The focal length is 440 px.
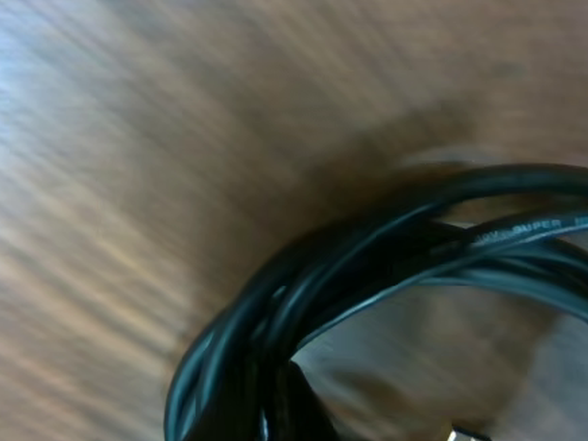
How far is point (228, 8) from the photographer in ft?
0.229

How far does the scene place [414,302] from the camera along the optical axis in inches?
4.24

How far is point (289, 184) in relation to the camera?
0.283 ft

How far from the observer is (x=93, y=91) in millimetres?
71

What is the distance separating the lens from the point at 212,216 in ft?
0.283

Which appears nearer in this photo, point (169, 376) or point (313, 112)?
point (313, 112)

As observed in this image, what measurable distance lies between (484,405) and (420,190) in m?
0.082

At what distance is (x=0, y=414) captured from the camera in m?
0.100

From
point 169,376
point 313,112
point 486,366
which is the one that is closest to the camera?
point 313,112

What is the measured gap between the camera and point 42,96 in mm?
70

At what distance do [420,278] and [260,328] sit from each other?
34 millimetres

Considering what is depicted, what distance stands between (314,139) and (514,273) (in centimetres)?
5.3

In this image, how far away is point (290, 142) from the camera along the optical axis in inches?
3.25

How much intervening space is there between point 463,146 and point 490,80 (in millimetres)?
13

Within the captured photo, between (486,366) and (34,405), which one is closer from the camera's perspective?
(34,405)

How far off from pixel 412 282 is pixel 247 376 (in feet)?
0.124

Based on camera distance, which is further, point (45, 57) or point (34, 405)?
point (34, 405)

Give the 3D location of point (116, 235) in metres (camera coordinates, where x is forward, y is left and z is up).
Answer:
(0.084, 0.035, -0.003)

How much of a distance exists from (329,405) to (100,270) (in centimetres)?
7.2

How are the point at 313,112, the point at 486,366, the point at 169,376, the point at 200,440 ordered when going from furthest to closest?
the point at 486,366 > the point at 169,376 > the point at 313,112 > the point at 200,440

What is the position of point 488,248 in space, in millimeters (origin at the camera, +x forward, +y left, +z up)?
(89, -38, -6)

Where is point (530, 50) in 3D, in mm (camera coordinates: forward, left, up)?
(83, -44, 31)

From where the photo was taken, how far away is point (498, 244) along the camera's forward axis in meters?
0.088
